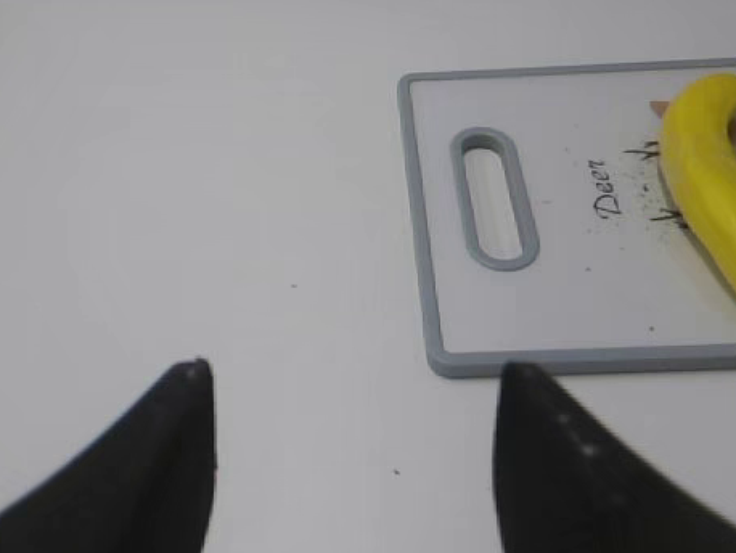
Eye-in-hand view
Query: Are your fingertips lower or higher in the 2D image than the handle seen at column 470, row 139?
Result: lower
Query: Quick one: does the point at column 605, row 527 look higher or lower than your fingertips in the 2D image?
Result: lower
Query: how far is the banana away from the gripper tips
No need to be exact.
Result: about 0.35 metres
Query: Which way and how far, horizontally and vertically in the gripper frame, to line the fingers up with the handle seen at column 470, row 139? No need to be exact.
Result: 0.08 metres to the right and 0.06 metres down
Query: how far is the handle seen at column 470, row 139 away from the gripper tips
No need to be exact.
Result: about 0.39 metres
